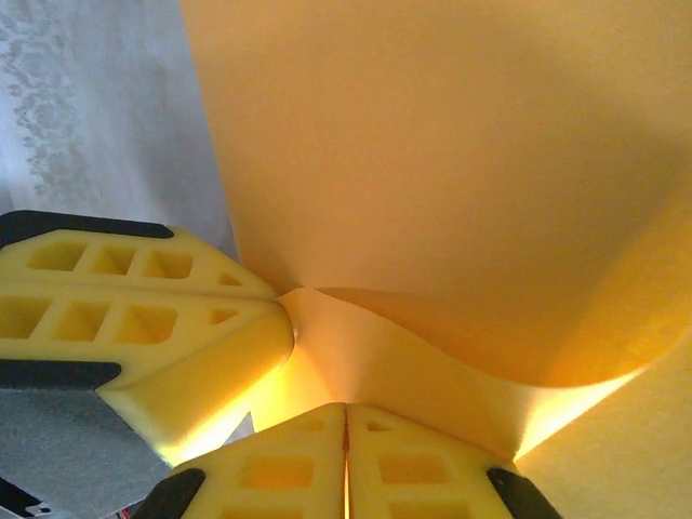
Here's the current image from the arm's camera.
Input: what is distance of the point at (50,488) to the camera
Tell me briefly.
Output: It's roughly 9.0cm from the lens.
Input: what is distance of the point at (295,209) to the camera
Tell me briefly.
Output: It's roughly 9.3cm from the lens.
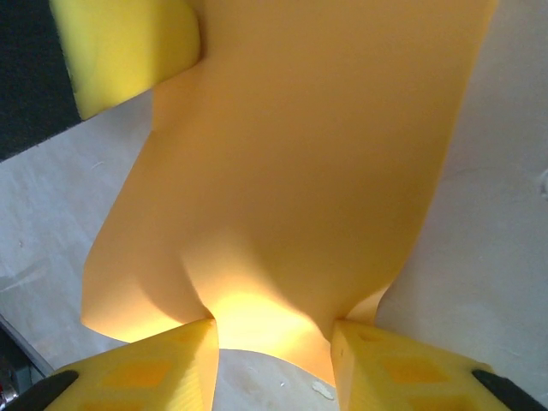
Input: what is distance of the point at (167,261) to the camera
Tell me briefly.
Output: It's roughly 11.5cm from the lens.
Input: what is distance of the point at (347,56) to the camera
Tell me briefly.
Output: It's roughly 7.5cm from the lens.
